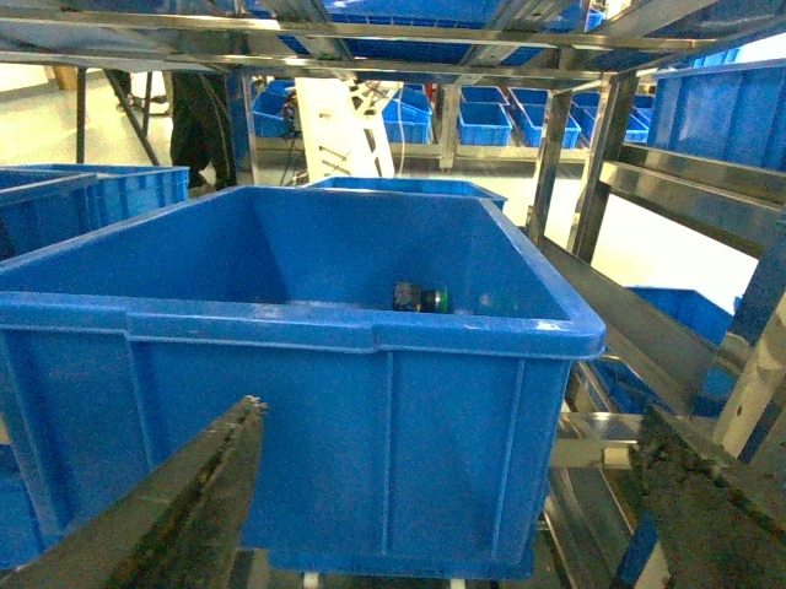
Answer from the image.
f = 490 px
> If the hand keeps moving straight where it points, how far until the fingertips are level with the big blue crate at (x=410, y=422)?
~4.8 inches
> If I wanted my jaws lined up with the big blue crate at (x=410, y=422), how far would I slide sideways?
left 0.2 inches
